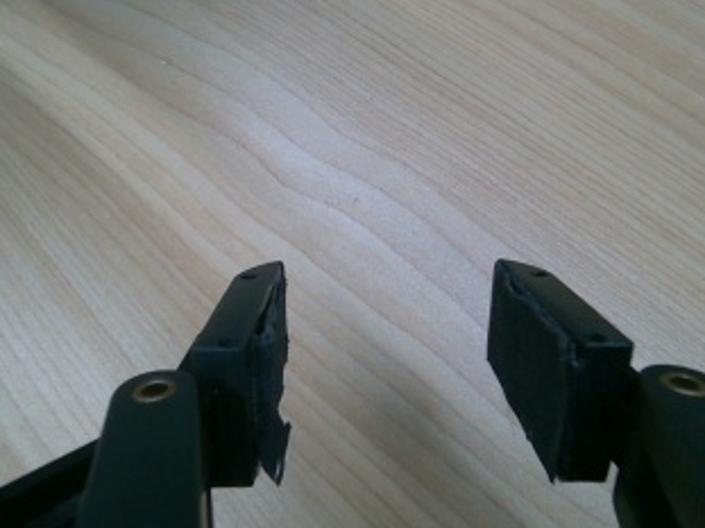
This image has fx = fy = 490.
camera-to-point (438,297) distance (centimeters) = 14.6
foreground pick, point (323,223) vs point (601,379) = point (601,379)
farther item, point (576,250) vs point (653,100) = point (653,100)
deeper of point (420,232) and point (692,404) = point (420,232)
